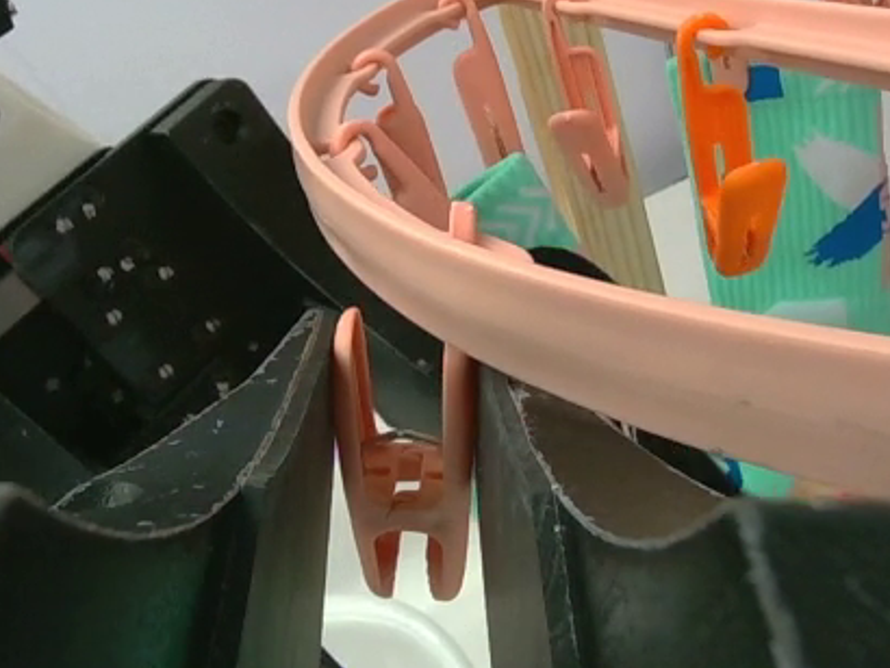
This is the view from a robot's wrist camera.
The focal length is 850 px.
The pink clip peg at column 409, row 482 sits 2.5 cm from the gripper's fingertips.
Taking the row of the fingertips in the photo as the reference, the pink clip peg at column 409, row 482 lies below it.
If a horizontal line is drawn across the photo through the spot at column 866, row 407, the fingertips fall above it.
